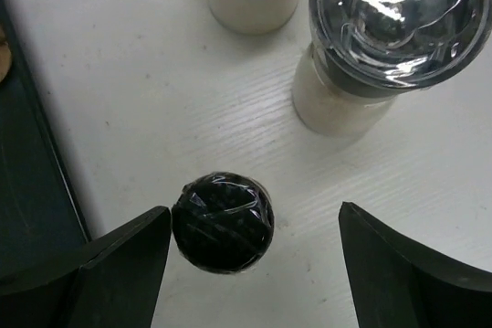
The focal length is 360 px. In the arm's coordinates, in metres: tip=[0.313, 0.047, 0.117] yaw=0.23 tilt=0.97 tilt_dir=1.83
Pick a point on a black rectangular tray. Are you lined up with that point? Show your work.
Black rectangular tray: pixel (28, 220)
Going straight down, the gripper lands at: (254, 213)
Error right in the picture ≈ -0.168 m
Error up in the picture ≈ -0.006 m
Picture right, in the arm's axes = (cos(yaw), sin(yaw)) = (cos(0.23), sin(0.23)) = (0.974, 0.228)
Picture up, in the arm's axes = (-sin(yaw), cos(yaw)) = (-0.228, 0.974)
Move = error right * picture right + error up * picture up = -0.168 * (0.974, 0.228) + (-0.006) * (-0.228, 0.974) = (-0.162, -0.044) m
Target = tip + move = (0.313, 0.047) + (-0.162, -0.044) = (0.151, 0.003) m
Distance to move = sqrt((-0.162)^2 + (-0.044)^2) = 0.168 m
Lined up (within 0.02 m)? 0.168 >= 0.02, so no
